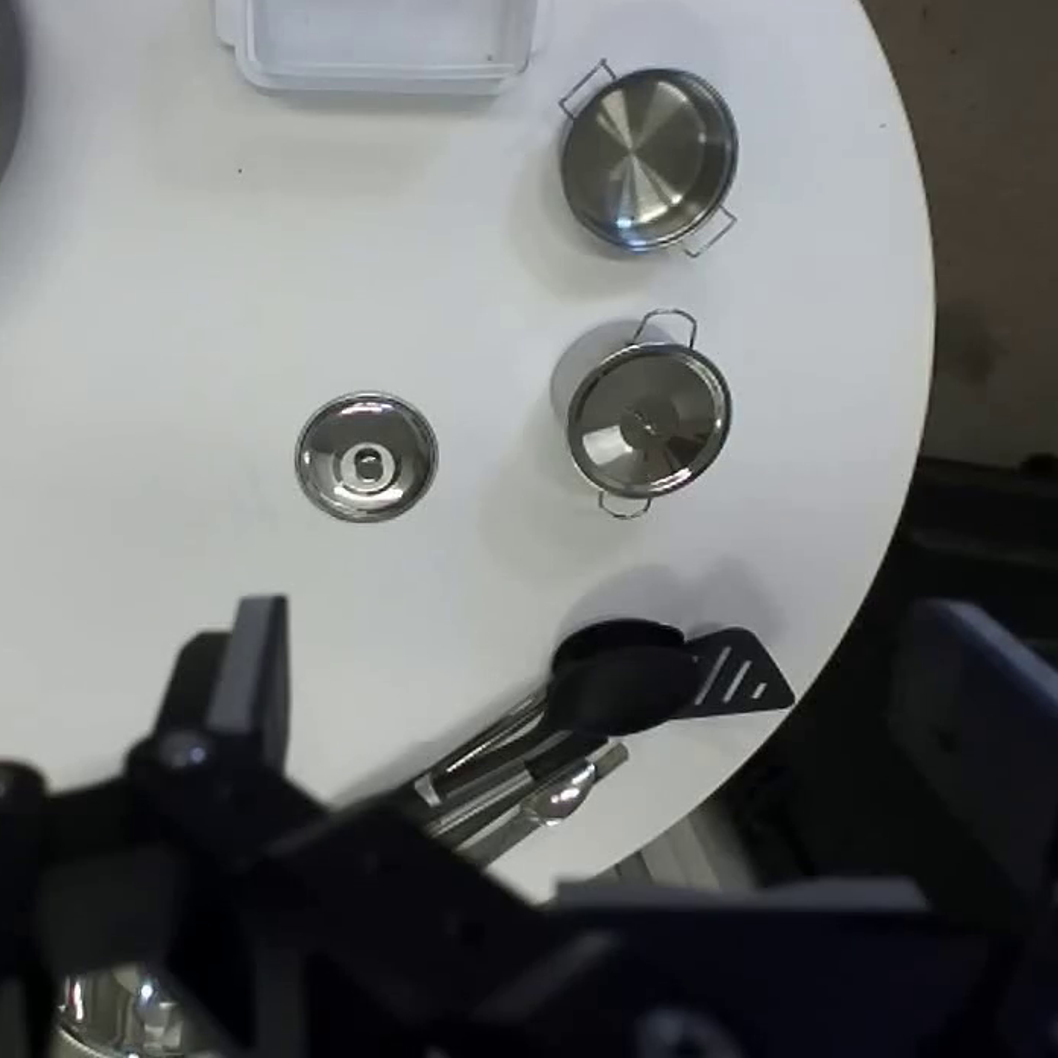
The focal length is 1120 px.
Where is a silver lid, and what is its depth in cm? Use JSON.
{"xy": [368, 447], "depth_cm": 72.4}
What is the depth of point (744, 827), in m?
1.283
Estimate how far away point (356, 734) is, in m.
0.830
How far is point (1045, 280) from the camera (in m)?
1.703
